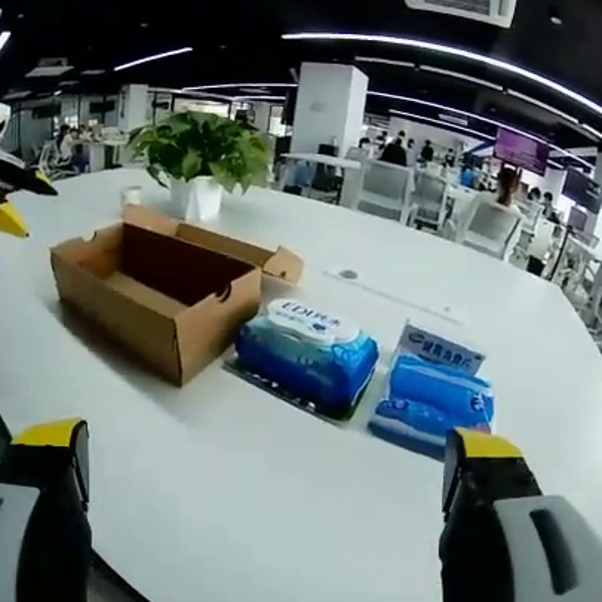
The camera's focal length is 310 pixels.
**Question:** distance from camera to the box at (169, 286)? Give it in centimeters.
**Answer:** ~48.7 centimeters.

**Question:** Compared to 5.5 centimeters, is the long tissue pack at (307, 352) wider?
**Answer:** Yes.

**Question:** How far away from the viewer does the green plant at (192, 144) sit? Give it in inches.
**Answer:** ~27.6 inches.

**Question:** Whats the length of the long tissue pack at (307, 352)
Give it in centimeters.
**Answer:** ~14.7 centimeters.

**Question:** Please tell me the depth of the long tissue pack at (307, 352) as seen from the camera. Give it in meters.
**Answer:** ~0.313 meters.

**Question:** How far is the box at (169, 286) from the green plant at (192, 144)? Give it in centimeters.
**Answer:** ~41.1 centimeters.

